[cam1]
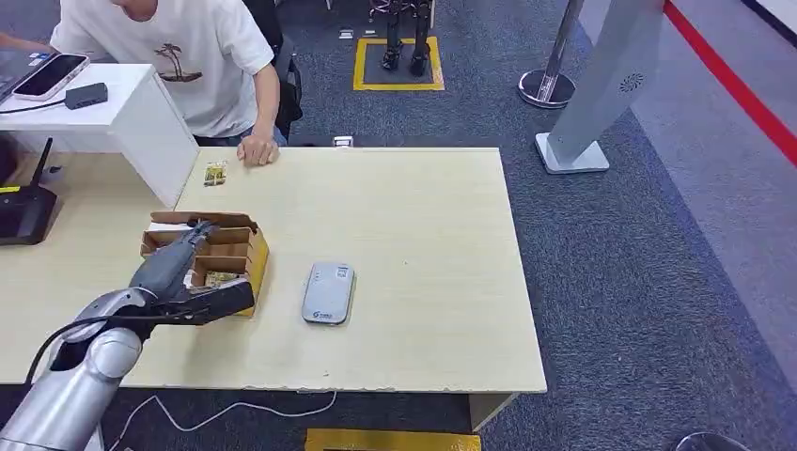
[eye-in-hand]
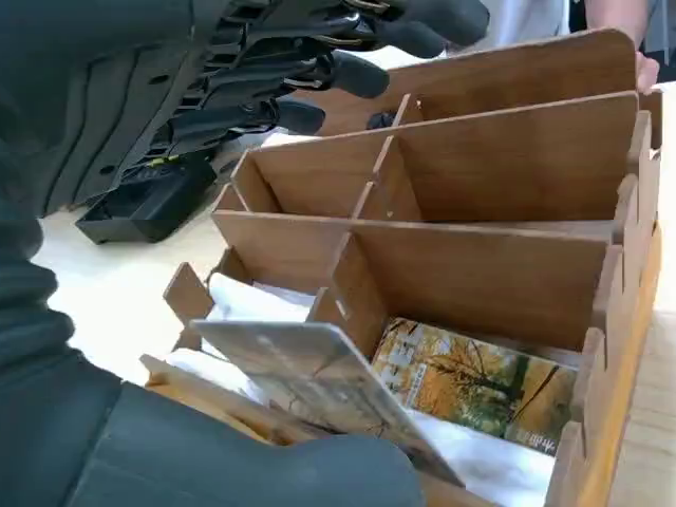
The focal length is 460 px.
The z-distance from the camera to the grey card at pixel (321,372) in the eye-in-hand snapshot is eleven centimetres.
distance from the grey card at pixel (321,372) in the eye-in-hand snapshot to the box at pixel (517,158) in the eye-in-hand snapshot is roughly twelve centimetres
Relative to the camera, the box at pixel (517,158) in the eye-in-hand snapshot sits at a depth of eighteen centimetres.
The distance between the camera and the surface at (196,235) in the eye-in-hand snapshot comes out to fifty-five centimetres.
